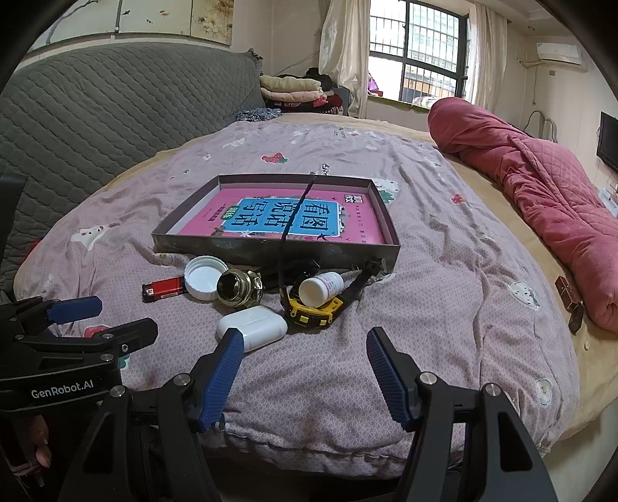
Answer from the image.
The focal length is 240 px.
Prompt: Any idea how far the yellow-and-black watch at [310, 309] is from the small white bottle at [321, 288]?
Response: Around 2.1 centimetres, point to point.

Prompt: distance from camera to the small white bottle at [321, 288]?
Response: The camera is 20.6 centimetres from the small white bottle at [321, 288].

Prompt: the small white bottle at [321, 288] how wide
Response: 2.5 centimetres, roughly.

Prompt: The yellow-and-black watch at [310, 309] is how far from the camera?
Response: 20.6 centimetres from the camera.

